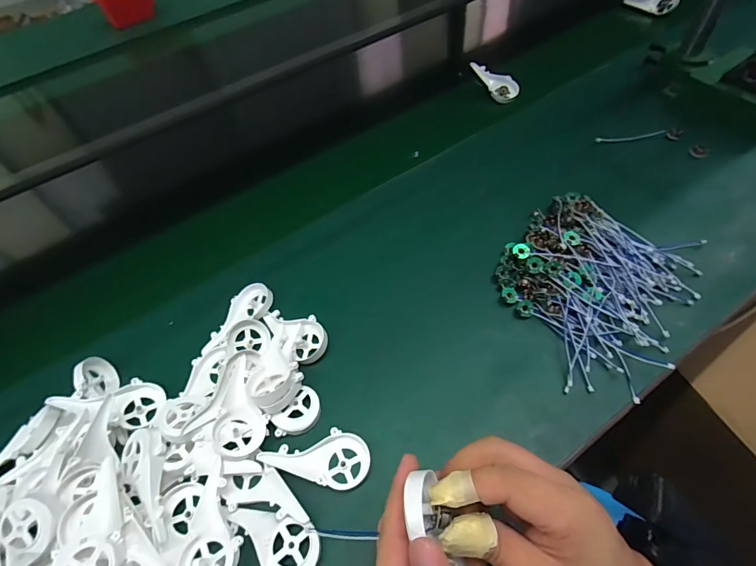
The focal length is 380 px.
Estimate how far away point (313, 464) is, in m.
0.335
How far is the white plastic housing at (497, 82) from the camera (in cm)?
66.5
